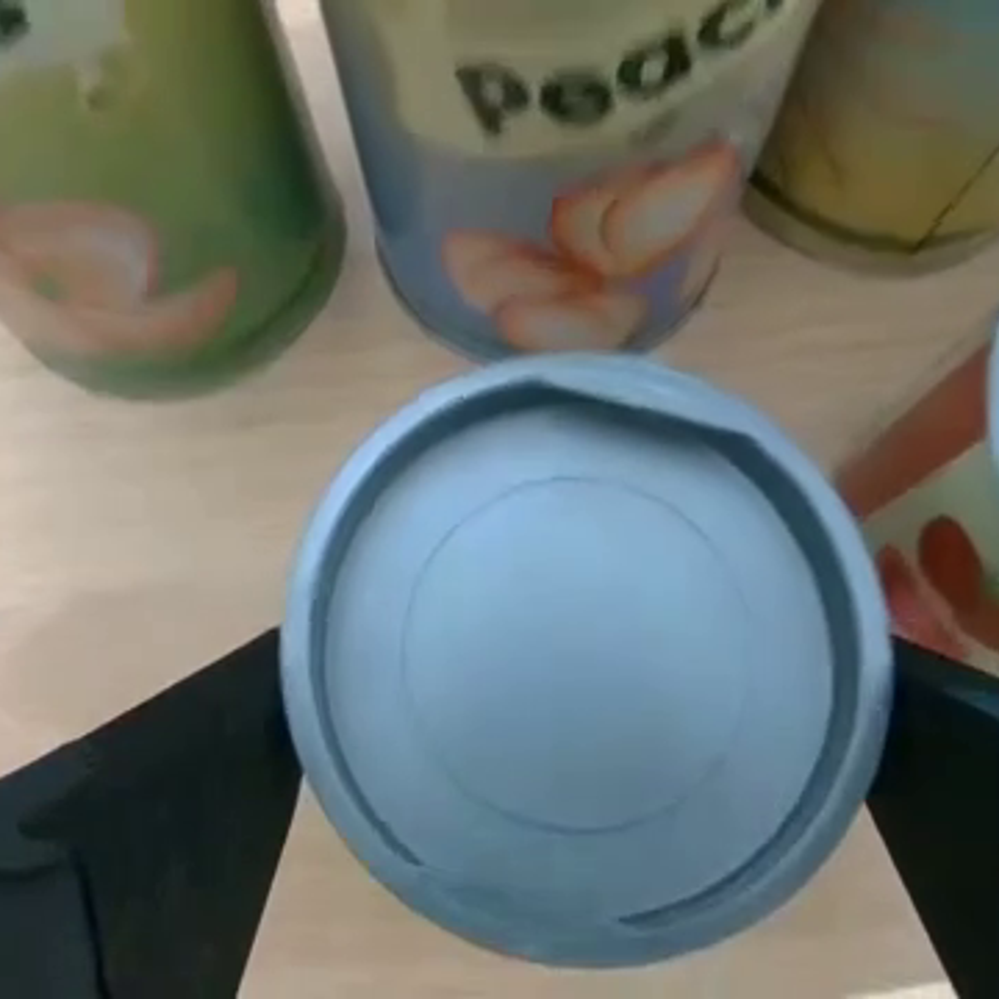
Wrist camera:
Q: whats the distance gripper tips -> the blue-grey-topped can
A: 15 mm
